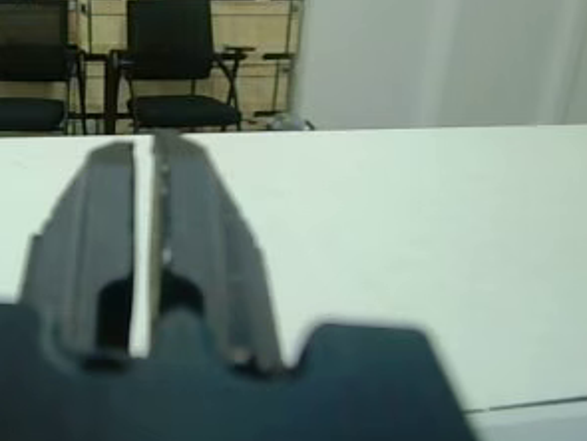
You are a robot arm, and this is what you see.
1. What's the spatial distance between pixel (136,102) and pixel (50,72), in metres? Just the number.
0.403
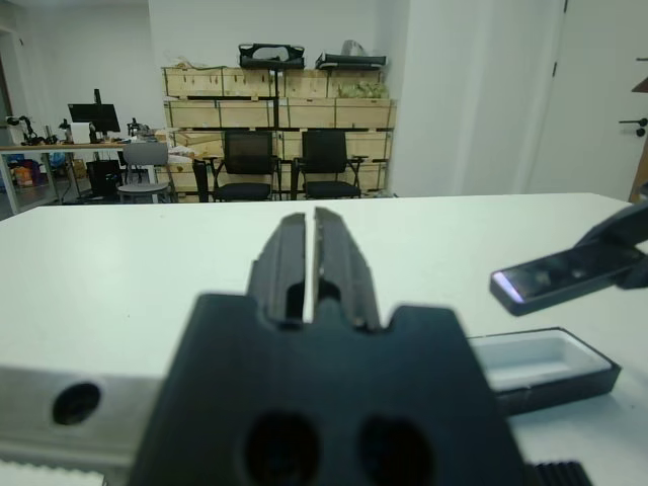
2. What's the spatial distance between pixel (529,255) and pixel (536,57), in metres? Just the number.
2.654
